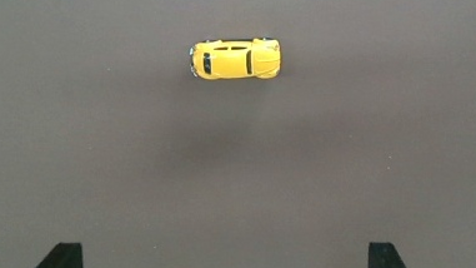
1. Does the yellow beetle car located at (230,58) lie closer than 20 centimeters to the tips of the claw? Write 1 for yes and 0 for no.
0
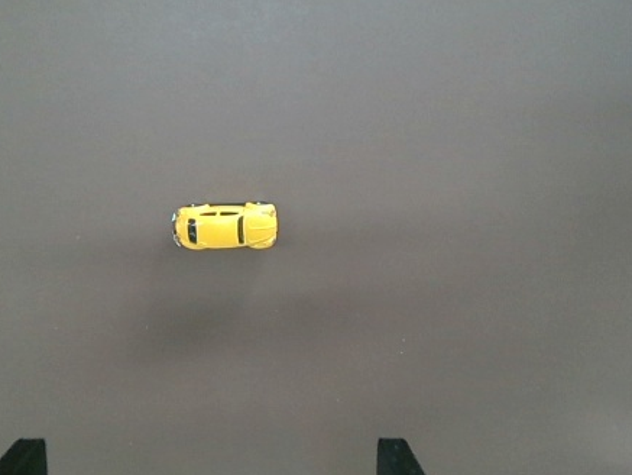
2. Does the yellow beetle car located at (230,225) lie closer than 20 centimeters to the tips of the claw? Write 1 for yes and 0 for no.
0
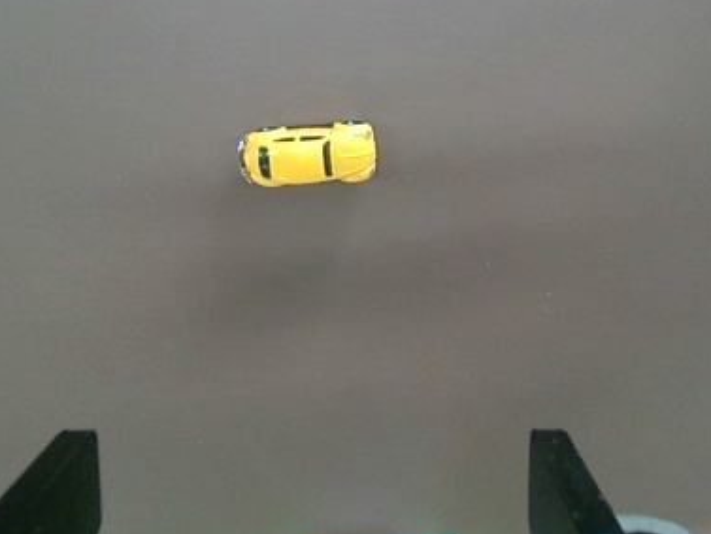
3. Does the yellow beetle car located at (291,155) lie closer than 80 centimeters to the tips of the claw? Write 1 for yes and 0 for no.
1
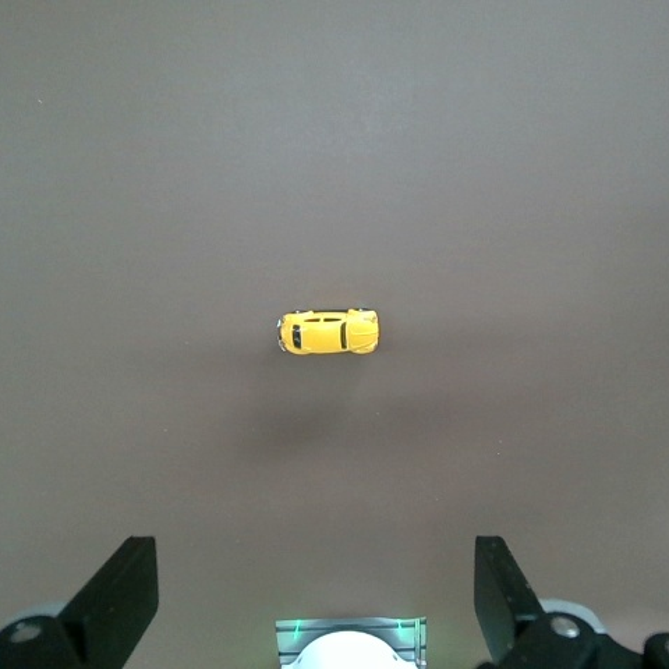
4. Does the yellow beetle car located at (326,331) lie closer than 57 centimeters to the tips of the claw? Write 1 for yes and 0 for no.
1
